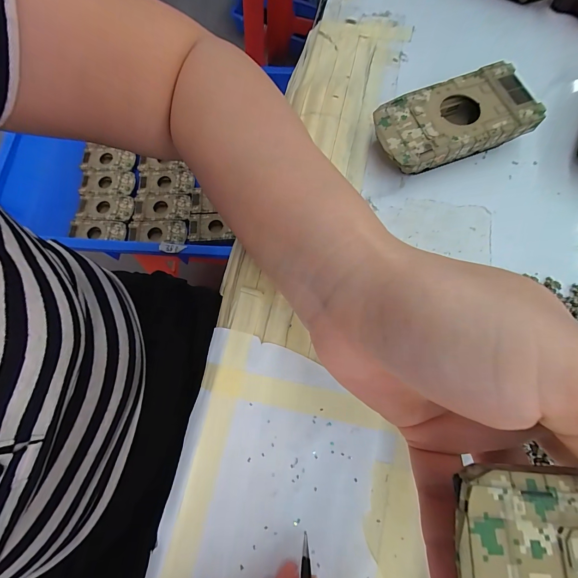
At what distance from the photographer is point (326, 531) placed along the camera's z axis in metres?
0.151

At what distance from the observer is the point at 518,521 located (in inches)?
2.93

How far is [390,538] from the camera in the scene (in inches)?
5.83

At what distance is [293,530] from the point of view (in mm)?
151

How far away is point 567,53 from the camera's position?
231mm

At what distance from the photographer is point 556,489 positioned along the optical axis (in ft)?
0.253

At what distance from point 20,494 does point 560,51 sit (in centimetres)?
46.6

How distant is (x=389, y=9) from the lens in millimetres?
250

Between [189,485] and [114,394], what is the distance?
126mm

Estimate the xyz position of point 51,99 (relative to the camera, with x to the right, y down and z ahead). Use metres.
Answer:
(-0.131, -0.105, 0.167)

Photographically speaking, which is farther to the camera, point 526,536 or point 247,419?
point 247,419

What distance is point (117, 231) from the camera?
51.9 cm

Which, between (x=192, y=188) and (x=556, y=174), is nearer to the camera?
(x=556, y=174)

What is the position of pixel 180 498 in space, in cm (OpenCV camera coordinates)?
(-5.8, 11.1, 15.7)

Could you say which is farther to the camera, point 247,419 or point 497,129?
point 497,129

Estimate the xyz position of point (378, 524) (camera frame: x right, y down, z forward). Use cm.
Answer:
(4.5, 11.9, 15.0)

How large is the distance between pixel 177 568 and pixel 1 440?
0.357 ft

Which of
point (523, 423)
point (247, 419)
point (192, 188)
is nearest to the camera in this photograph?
point (523, 423)

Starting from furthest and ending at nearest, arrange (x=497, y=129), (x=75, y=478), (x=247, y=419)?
1. (x=75, y=478)
2. (x=497, y=129)
3. (x=247, y=419)

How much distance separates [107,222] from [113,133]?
384 mm

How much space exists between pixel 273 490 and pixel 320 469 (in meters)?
0.027

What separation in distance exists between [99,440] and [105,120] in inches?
9.12

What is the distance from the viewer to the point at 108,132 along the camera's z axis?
0.637 feet
